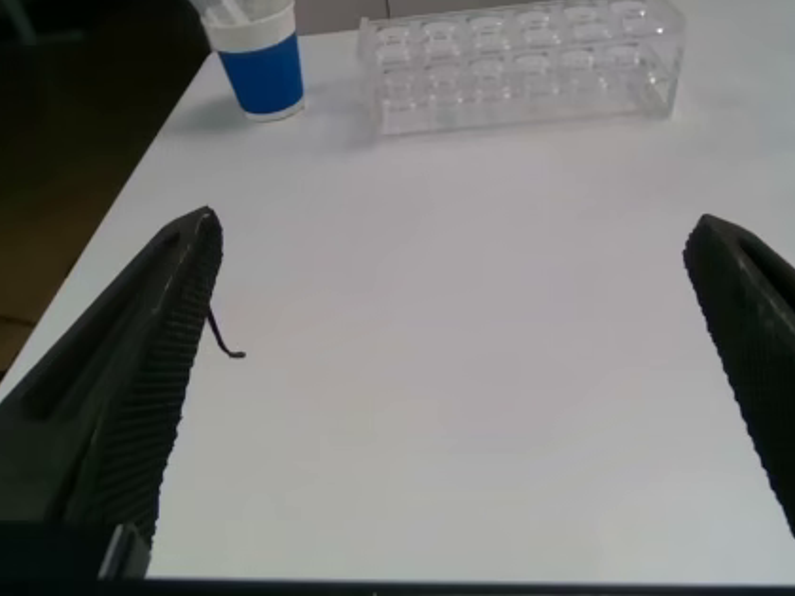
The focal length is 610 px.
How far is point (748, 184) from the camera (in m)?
0.398
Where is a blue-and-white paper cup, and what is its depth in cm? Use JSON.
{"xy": [252, 46], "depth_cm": 49.5}
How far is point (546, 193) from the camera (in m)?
0.416
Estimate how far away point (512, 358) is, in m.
0.318
